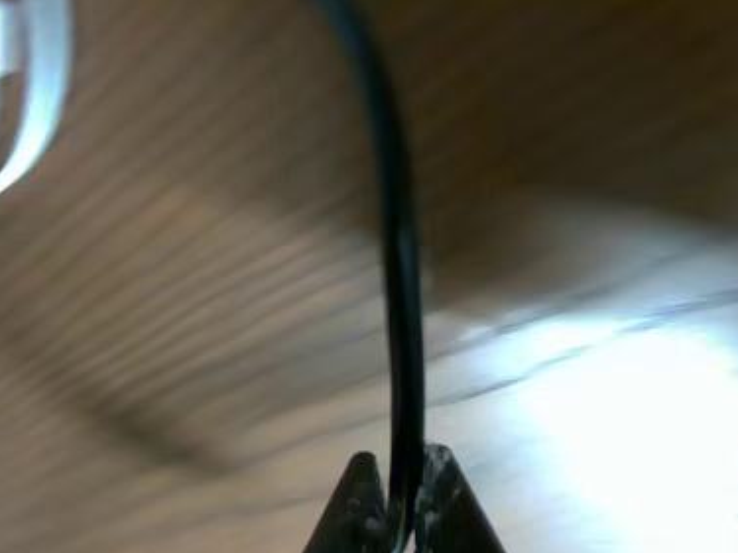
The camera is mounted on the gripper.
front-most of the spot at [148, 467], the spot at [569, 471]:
The spot at [569, 471].
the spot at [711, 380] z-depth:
11.0 cm.
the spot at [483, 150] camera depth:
10.8 cm.
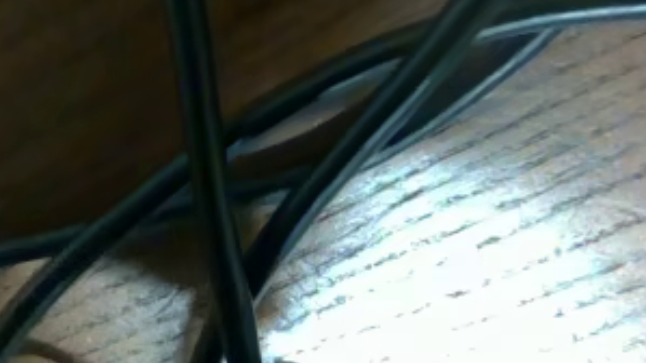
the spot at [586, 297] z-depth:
10.9 cm.
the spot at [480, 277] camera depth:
10.7 cm.
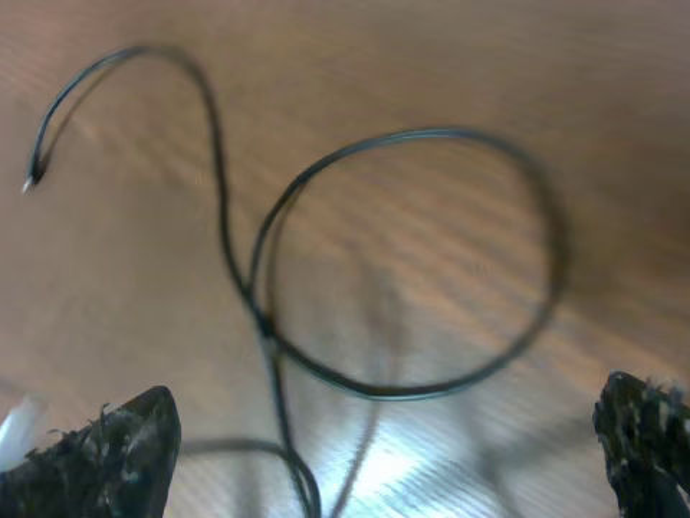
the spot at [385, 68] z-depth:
27.5 cm.
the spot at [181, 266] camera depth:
31.3 cm.
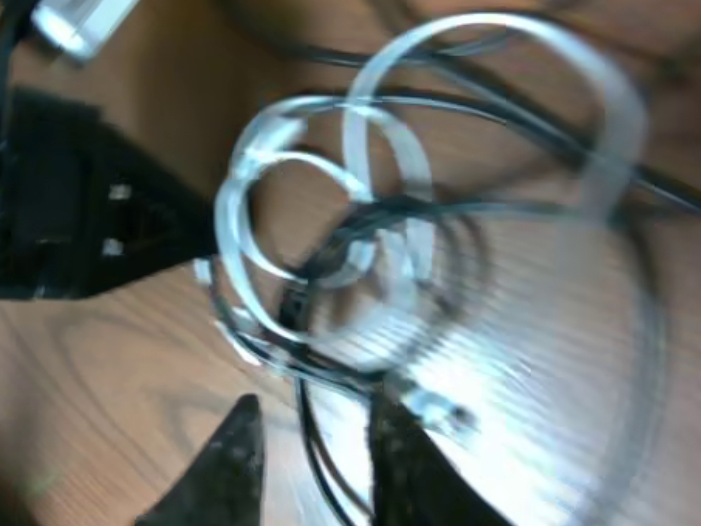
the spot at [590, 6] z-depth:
17.1 cm.
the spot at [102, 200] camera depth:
17.0 cm.
